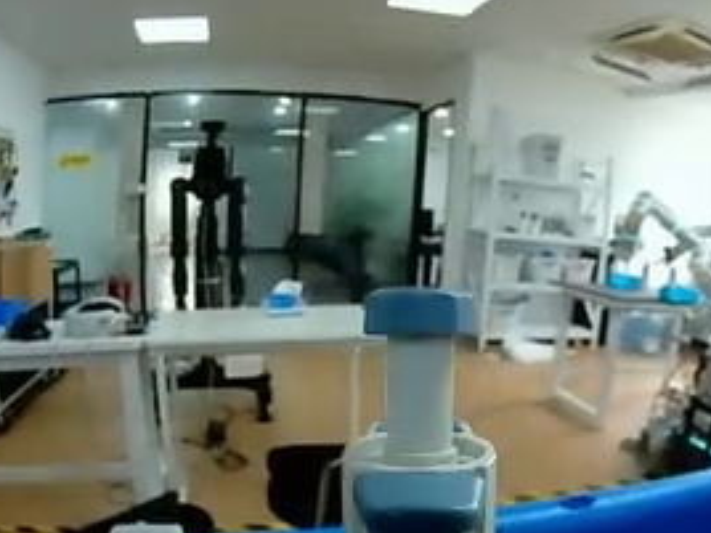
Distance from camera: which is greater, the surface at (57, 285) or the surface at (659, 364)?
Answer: the surface at (659, 364)
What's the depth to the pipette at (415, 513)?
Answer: 0.08m
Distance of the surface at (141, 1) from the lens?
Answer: 3.54m
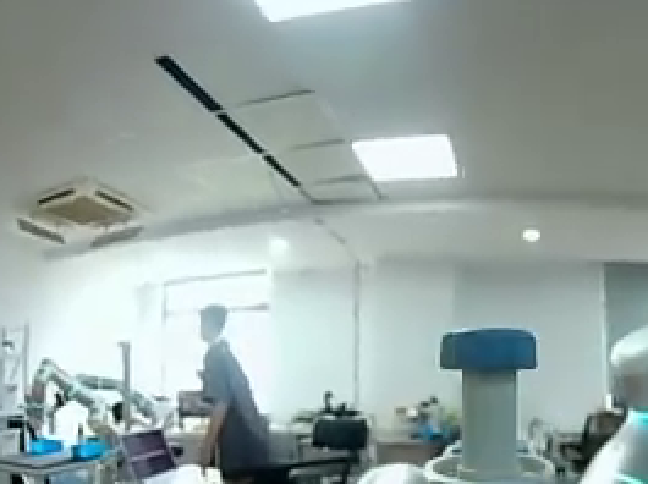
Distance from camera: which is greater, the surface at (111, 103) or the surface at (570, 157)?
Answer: the surface at (570, 157)
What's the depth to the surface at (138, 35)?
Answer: 2.12m
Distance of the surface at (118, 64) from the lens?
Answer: 2.31m
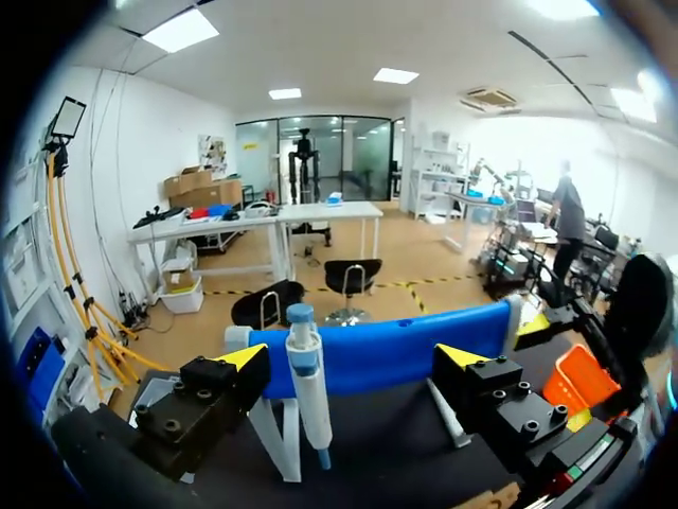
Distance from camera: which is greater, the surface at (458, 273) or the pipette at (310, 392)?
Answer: the surface at (458, 273)
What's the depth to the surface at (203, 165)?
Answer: 3.14m
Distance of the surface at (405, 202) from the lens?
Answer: 4.75m
